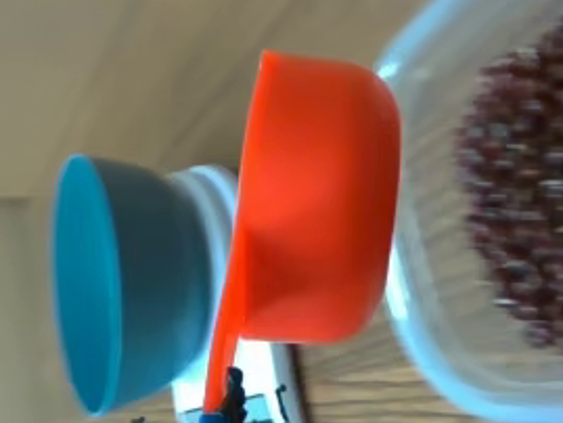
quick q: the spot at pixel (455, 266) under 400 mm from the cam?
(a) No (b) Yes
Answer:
(b) Yes
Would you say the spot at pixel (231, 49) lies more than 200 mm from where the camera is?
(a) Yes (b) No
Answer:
(a) Yes
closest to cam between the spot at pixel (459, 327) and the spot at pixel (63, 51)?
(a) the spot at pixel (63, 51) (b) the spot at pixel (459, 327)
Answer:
(b) the spot at pixel (459, 327)
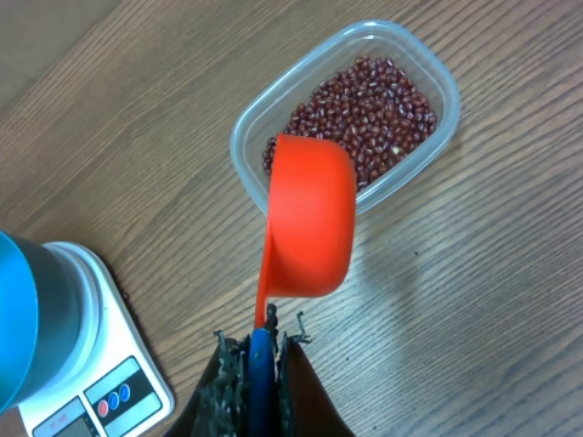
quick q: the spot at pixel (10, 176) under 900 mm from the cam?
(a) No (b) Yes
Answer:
(b) Yes
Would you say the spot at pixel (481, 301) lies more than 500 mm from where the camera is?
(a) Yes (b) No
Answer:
(b) No
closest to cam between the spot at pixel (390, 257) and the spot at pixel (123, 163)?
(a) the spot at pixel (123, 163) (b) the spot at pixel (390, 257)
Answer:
(b) the spot at pixel (390, 257)
